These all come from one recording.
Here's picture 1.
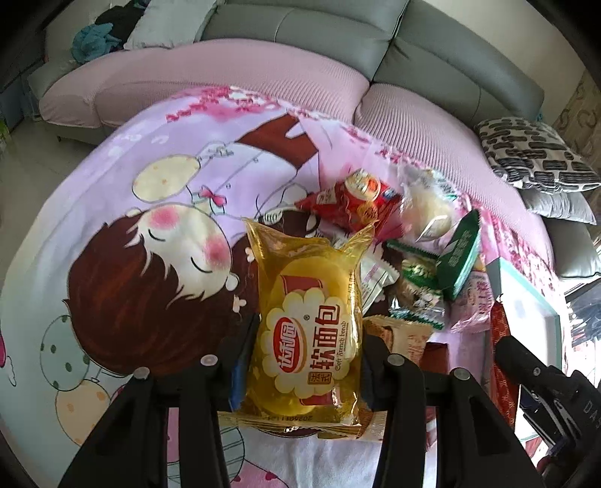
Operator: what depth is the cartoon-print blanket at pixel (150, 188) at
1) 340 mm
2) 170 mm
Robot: 2) 170 mm
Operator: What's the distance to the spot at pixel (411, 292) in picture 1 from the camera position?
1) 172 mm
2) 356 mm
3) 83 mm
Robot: 1) 172 mm
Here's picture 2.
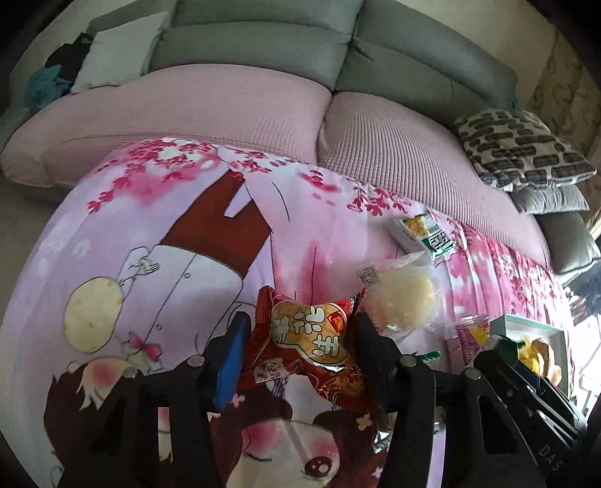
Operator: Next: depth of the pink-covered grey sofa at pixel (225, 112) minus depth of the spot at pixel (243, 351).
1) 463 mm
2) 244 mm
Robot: 2) 244 mm
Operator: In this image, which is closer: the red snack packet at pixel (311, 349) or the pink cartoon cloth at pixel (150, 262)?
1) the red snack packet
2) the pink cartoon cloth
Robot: 1) the red snack packet
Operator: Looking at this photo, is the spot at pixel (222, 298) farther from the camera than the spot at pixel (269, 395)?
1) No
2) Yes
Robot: 2) Yes
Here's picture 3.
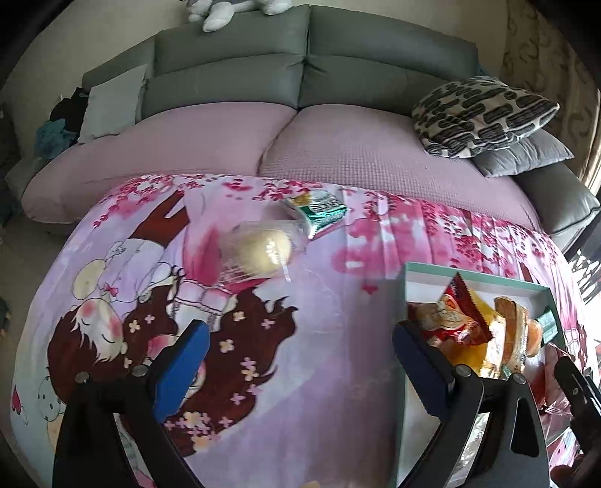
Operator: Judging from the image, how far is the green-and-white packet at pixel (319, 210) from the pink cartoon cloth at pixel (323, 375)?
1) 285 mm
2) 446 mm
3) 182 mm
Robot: 3) 182 mm
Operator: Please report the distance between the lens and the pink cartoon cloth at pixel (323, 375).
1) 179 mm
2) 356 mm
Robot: 1) 179 mm
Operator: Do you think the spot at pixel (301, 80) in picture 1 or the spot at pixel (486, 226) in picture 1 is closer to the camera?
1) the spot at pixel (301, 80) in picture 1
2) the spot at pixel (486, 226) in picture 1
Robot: 2) the spot at pixel (486, 226) in picture 1
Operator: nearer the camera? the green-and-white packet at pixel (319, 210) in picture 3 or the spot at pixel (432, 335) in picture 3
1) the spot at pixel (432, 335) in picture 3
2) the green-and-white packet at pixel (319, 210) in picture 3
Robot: 1) the spot at pixel (432, 335) in picture 3
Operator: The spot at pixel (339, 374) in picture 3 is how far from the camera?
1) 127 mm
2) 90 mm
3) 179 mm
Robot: 3) 179 mm
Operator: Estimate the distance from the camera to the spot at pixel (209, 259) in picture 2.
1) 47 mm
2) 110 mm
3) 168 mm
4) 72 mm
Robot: 3) 168 mm
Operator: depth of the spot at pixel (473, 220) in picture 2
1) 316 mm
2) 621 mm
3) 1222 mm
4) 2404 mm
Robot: 1) 316 mm
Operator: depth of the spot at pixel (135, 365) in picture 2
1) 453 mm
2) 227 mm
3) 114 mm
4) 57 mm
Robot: 3) 114 mm
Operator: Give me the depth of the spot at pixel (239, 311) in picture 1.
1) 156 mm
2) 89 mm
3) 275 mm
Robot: 1) 156 mm
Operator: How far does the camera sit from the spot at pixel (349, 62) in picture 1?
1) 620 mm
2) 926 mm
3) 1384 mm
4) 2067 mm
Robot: 1) 620 mm
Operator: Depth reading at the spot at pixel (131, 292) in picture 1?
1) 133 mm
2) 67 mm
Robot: 1) 133 mm
